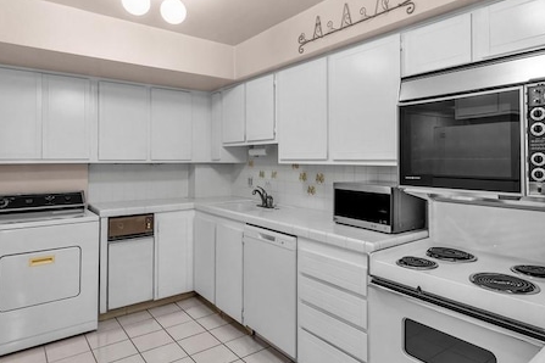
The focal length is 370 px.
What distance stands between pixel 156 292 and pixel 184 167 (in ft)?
4.52

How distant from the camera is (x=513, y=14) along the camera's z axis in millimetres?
1538

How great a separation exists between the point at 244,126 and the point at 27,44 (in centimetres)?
172

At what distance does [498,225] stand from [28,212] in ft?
11.1

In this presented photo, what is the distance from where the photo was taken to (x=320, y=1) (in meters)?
2.45

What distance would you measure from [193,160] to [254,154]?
791 millimetres

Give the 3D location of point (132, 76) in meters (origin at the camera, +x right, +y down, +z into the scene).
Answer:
(-1.23, -0.94, 3.29)

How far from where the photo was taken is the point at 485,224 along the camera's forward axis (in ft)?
6.42

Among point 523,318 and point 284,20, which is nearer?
point 523,318

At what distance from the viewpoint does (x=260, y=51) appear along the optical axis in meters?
3.07

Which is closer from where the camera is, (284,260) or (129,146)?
(284,260)

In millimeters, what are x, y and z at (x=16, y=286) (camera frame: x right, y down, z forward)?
(-1817, 741, 2798)

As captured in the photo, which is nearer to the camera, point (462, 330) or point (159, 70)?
point (462, 330)

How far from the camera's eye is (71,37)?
8.52ft

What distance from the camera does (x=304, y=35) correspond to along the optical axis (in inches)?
102

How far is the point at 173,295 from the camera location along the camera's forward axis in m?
3.56

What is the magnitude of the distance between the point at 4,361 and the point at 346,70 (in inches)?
119

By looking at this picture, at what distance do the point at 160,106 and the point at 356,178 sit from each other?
6.87 ft

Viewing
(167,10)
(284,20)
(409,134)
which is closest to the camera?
(409,134)

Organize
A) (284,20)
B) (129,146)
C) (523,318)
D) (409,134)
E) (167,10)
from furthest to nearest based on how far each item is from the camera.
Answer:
1. (129,146)
2. (284,20)
3. (167,10)
4. (409,134)
5. (523,318)

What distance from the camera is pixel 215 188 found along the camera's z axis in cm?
421

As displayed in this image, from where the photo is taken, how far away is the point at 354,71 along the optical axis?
7.52 feet

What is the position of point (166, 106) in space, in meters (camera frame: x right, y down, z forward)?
(-1.05, -0.76, 3.73)
